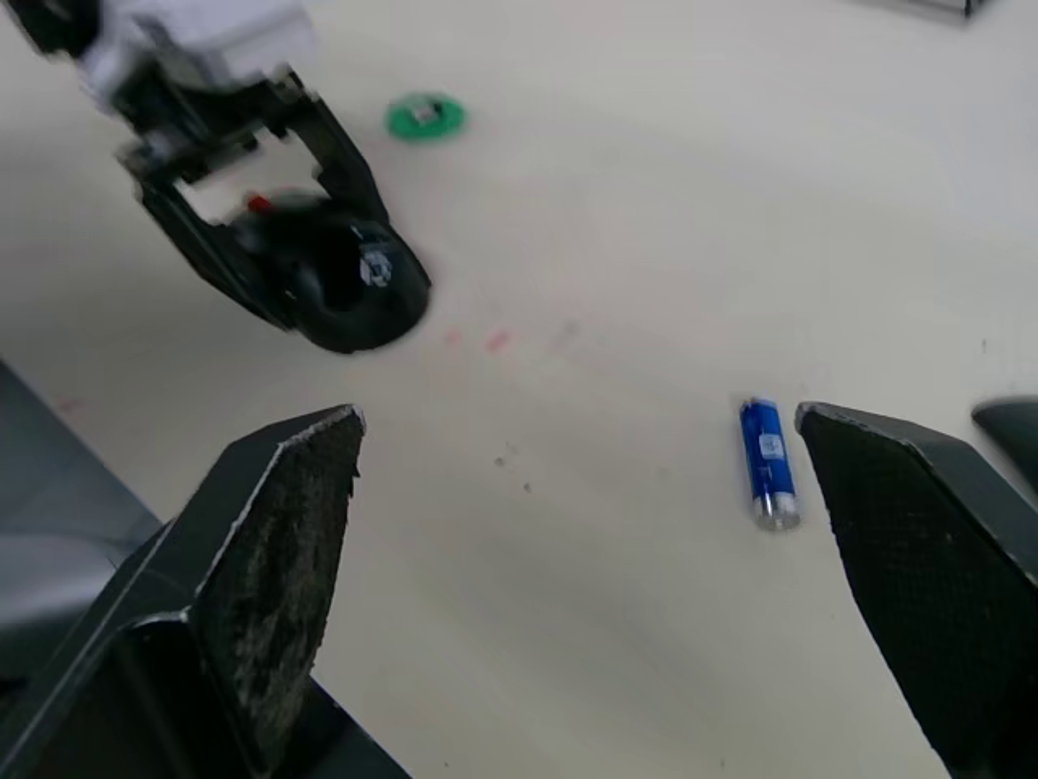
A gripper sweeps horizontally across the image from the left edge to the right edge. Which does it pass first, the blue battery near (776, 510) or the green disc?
the green disc
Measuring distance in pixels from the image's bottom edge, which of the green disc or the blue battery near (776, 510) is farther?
the green disc
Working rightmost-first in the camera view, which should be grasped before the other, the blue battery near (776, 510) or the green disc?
the blue battery
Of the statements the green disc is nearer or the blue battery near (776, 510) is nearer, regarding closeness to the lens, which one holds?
the blue battery is nearer
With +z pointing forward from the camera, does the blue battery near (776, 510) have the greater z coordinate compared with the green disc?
no
